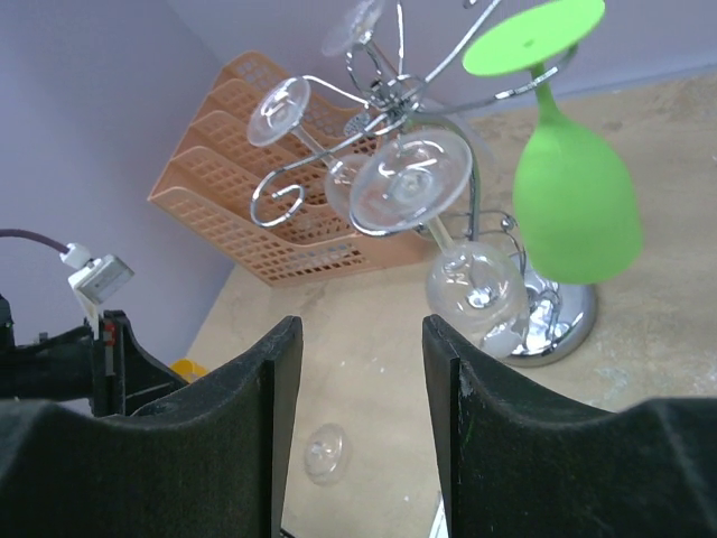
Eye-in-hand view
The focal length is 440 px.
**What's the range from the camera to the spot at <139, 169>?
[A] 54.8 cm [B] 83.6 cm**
[B] 83.6 cm

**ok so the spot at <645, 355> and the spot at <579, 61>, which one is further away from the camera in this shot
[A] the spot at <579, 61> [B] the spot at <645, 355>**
[A] the spot at <579, 61>

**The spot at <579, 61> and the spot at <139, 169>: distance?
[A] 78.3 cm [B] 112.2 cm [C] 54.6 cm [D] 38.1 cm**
[A] 78.3 cm

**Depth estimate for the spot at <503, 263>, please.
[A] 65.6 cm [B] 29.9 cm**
[B] 29.9 cm

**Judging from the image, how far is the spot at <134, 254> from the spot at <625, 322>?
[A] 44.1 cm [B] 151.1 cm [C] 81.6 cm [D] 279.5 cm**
[C] 81.6 cm

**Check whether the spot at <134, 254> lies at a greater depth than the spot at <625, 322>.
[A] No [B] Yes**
[B] Yes

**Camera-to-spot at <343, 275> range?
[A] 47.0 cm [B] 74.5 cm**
[B] 74.5 cm

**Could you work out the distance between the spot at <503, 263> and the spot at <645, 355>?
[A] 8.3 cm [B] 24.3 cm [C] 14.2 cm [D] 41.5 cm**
[B] 24.3 cm

